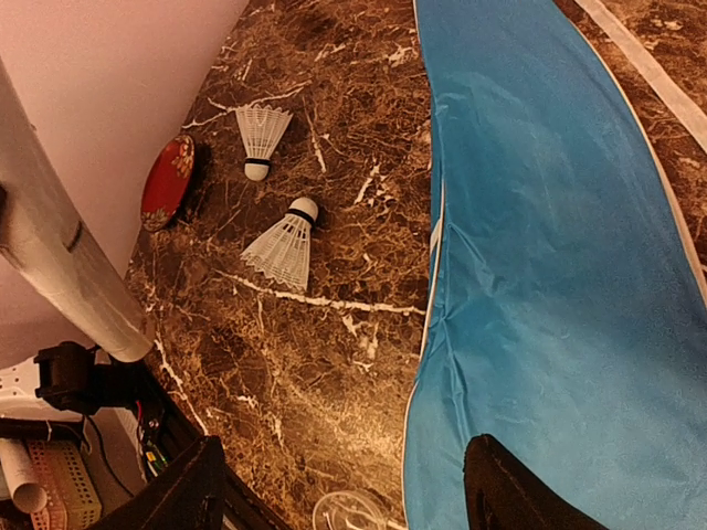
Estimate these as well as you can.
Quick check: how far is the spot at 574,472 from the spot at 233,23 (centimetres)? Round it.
The distance is about 83 centimetres.

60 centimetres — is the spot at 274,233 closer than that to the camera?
Yes

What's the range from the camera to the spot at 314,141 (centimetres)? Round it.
Roughly 38 centimetres.

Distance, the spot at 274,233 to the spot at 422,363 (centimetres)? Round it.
I get 16 centimetres.

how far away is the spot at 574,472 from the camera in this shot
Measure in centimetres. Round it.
Somewhere near 18 centimetres.

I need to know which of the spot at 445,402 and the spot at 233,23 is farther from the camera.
My answer is the spot at 233,23.

